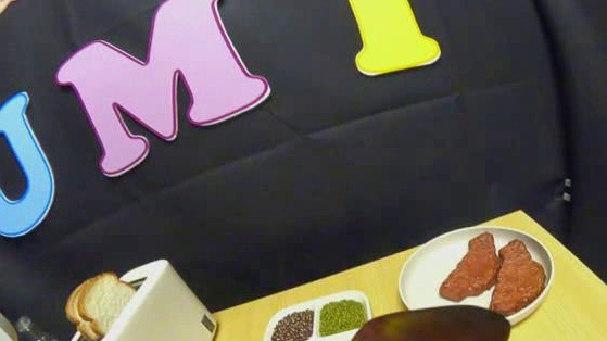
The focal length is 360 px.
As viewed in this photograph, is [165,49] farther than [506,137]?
No

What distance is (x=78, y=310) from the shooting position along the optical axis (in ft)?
1.102

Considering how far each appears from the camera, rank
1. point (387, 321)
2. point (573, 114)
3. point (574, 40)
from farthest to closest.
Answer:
point (573, 114), point (574, 40), point (387, 321)

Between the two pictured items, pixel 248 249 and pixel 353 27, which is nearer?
pixel 353 27

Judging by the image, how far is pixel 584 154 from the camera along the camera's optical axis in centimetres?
57.9

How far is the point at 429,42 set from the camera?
0.580 metres

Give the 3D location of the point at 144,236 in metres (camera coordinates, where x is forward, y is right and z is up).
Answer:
(0.632, -0.319, -0.129)

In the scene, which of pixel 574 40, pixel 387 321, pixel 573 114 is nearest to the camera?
pixel 387 321

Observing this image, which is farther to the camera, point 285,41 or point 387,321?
point 285,41

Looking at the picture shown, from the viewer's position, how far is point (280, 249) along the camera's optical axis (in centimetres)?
65.1

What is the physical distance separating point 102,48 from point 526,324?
81.4 centimetres

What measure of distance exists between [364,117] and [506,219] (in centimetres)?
31.2

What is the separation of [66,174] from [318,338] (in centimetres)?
59.5

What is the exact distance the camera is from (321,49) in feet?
1.898

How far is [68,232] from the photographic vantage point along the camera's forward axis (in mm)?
611

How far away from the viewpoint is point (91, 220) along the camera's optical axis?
0.614 metres

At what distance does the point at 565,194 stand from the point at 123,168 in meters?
0.962

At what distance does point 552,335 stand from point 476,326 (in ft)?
1.056

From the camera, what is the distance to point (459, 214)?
2.148 ft

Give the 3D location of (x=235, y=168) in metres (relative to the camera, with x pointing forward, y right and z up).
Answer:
(0.616, -0.122, 0.007)

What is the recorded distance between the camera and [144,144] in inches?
23.44

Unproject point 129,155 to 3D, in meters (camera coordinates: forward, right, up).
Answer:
(0.597, -0.324, 0.049)

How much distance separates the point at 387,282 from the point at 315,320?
12.0 cm
